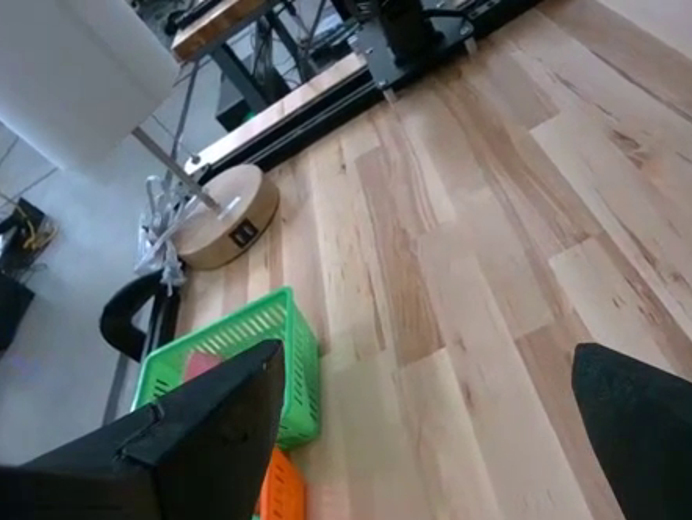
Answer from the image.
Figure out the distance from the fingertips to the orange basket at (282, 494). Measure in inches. The straight-line distance between the gripper tips and the orange basket at (282, 494) is 9.5 inches.
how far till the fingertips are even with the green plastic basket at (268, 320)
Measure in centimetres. The remaining forward travel before the fingers are even with the green plastic basket at (268, 320) is 27.8 centimetres.
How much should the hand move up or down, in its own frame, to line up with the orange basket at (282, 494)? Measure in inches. The gripper's vertical error to the orange basket at (282, 494), expressed in its own frame, is 6.7 inches down.
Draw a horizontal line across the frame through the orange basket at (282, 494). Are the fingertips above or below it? In the frame, the fingertips are above the orange basket at (282, 494).
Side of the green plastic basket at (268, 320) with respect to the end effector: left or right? Relative to the gripper, the green plastic basket at (268, 320) is on the left.
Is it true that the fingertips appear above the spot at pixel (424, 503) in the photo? Yes.
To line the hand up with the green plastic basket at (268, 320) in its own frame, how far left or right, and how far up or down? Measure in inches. To line the gripper up with the green plastic basket at (268, 320) in its own frame, it should move 4.3 inches left and 4.3 inches down.
